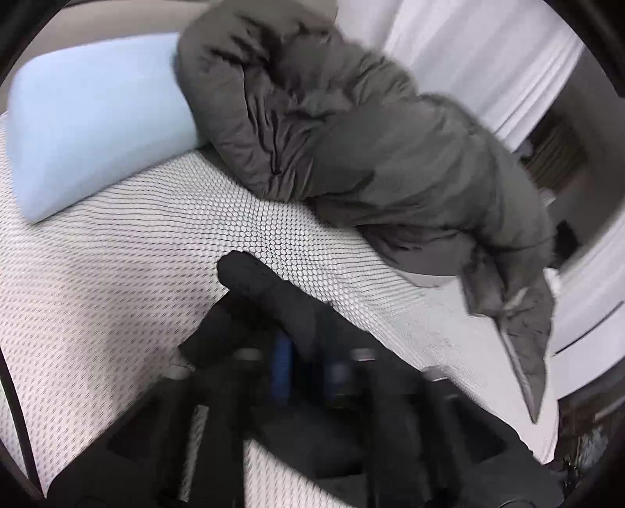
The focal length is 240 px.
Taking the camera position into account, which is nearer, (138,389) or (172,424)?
(172,424)

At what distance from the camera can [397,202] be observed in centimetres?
34.9

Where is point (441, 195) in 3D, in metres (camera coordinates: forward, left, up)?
(0.366, -0.232, 0.101)

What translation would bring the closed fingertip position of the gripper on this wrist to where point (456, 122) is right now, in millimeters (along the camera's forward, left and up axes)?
(241, -307, 305)

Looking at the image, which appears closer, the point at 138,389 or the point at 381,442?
the point at 381,442

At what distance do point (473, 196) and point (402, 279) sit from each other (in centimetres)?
23.5

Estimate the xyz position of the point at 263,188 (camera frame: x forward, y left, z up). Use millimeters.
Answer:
(388, 77, 109)

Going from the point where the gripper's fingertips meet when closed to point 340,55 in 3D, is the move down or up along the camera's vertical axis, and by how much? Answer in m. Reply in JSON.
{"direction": "up", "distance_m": 0.453}

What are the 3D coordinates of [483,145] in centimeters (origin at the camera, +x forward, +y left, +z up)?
(40.4, -40.4, 24.9)

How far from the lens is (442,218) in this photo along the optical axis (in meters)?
0.38

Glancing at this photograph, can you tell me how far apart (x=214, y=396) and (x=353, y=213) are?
0.33 metres

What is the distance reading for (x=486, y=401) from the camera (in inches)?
14.10

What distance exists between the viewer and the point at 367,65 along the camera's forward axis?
0.39 meters

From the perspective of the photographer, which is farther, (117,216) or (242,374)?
(117,216)

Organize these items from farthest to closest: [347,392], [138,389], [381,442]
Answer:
[138,389] > [347,392] > [381,442]

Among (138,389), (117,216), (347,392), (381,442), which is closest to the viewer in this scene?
(381,442)

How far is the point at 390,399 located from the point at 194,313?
238 mm

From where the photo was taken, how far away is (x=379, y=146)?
0.34 metres

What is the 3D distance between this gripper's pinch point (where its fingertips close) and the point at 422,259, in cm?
35.0

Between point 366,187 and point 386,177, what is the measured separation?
0.128ft

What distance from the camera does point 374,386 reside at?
0.07 meters

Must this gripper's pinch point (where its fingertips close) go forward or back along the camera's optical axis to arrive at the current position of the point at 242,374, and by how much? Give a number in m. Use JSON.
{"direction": "back", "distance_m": 0.058}

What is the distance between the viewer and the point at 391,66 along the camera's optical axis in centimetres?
39.5

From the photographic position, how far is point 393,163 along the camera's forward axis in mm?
345

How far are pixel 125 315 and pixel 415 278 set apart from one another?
46.2 centimetres

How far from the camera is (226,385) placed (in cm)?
6.6

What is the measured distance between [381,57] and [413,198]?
14.37 inches
